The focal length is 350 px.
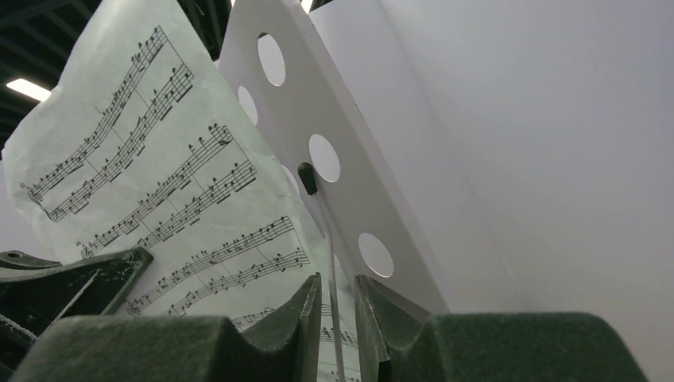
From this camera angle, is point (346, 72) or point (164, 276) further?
point (346, 72)

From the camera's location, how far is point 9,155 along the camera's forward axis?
0.236 m

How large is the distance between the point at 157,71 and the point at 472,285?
2.745ft

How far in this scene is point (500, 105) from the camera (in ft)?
2.023

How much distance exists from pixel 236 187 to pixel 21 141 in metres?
0.167

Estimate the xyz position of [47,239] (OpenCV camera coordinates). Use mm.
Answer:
(-209, 31, 241)

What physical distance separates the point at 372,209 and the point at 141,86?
0.480 feet

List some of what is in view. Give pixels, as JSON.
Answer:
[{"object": "black-tipped wire page holder", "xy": [306, 179]}]

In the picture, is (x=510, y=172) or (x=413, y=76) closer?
(x=510, y=172)

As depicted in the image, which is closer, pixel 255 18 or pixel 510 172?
pixel 255 18

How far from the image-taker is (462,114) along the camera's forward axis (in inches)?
28.55

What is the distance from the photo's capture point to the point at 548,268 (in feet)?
2.362

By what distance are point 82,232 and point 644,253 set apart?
2.198ft

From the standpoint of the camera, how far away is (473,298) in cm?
84.8

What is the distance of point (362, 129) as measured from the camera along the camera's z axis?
4.49 inches

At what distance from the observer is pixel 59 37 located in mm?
2055

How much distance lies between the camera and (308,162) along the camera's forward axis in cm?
14.3

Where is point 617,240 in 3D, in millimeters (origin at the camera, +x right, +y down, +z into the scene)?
(421, 70, 524)
